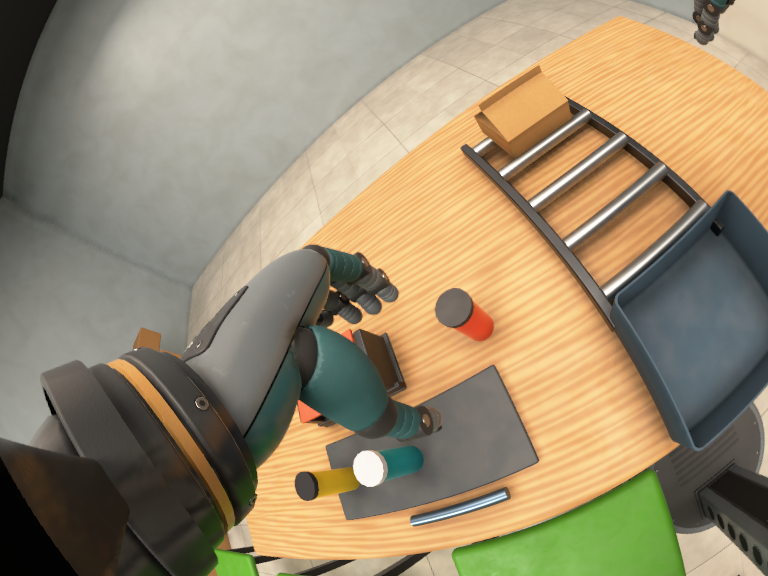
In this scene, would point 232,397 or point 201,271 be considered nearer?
point 232,397

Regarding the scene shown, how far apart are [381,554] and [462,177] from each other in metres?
0.646

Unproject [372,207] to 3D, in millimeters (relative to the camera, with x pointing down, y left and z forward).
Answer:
(-169, 24, 612)

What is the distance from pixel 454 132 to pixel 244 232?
312.0 cm

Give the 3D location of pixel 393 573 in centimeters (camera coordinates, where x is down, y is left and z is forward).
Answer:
(94.4, -3.1, 66.8)

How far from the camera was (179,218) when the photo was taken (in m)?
2.946

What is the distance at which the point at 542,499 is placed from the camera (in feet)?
0.835

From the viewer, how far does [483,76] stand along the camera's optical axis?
1.703 m

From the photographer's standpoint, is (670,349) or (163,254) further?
(163,254)

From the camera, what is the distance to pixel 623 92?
33.4cm

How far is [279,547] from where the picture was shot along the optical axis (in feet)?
1.438

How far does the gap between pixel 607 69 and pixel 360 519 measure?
3.086 feet

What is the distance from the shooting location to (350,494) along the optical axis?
396mm

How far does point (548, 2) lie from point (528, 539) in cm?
365.8

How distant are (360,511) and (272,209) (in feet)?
9.628

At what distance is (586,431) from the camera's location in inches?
10.17

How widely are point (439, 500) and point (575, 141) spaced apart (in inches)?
22.78

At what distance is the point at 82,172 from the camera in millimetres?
1914

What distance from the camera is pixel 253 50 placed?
1906mm

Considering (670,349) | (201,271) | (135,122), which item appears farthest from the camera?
(201,271)

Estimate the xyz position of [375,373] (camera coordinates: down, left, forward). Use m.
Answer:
(0.033, 0.003, 0.111)

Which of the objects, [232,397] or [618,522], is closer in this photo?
[232,397]

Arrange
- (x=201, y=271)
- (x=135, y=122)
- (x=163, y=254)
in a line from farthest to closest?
(x=201, y=271)
(x=163, y=254)
(x=135, y=122)
